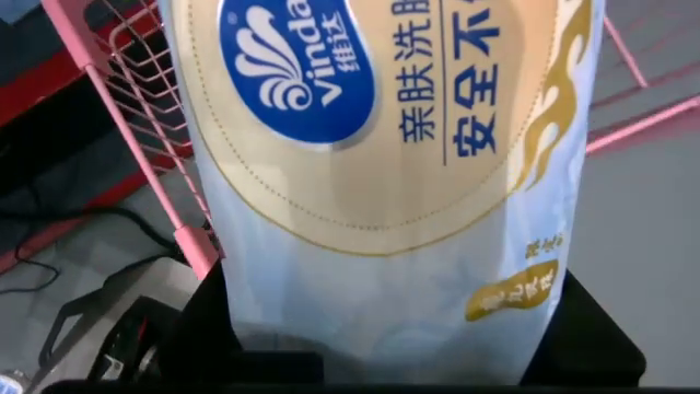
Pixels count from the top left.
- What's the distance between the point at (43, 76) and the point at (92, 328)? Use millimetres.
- about 540 millimeters
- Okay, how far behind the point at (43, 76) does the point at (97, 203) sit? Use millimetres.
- about 416 millimeters
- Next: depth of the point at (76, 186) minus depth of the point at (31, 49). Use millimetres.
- about 408 millimeters
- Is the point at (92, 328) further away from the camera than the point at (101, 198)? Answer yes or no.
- no
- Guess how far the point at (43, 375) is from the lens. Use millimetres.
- about 782 millimeters
